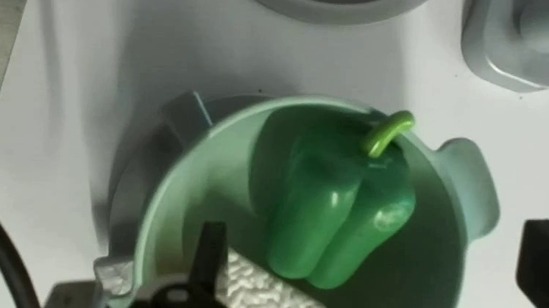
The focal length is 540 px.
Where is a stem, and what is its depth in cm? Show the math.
Pixel: (387, 134)
Endpoints: (366, 151), (410, 111)
Size in pixels = √((410 − 366)² + (151 − 111)²) = 59 px
True size ≈ 1.9 cm
Distance = focal length × true size / size in pixels = 540 × 1.9 / 59 = 17.4 cm
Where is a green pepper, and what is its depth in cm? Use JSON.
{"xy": [336, 210], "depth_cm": 17.2}
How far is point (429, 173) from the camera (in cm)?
18.5
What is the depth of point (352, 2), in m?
0.256
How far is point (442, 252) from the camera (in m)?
0.190
